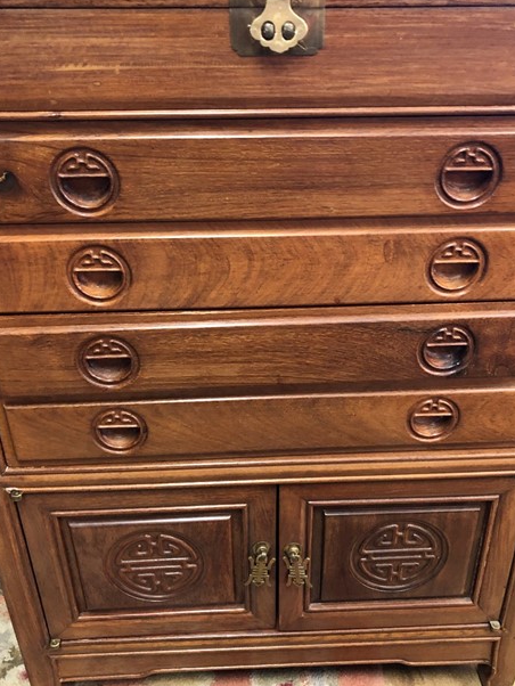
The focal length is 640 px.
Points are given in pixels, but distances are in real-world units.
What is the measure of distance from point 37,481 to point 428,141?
61 cm

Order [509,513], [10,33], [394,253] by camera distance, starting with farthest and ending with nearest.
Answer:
[509,513] → [394,253] → [10,33]

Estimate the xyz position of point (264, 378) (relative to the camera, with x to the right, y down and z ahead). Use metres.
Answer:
(0.01, 0.04, 0.76)

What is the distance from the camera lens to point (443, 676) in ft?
3.44

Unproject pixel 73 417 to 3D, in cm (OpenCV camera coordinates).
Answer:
(-22, 9, 78)

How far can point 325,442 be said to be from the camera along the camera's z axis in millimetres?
809

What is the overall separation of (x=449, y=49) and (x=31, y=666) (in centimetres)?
99

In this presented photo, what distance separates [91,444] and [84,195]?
1.01ft

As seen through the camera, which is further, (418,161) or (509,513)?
(509,513)

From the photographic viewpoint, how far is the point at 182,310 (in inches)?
28.6

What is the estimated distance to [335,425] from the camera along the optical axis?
2.61 feet

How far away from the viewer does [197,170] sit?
658 millimetres

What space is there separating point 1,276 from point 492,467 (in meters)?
0.64

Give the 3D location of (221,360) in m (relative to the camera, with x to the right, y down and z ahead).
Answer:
(-0.04, 0.02, 0.75)

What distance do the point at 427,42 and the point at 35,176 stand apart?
1.34ft

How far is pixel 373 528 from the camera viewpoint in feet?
2.92

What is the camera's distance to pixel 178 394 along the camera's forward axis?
779 millimetres

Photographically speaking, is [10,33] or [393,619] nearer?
[10,33]

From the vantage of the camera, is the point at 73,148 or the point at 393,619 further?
the point at 393,619

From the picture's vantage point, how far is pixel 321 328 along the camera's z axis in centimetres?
73

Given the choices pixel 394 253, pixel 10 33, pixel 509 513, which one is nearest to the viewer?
pixel 10 33

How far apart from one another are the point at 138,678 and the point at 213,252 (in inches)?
28.9

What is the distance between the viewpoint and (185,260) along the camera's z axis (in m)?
0.70
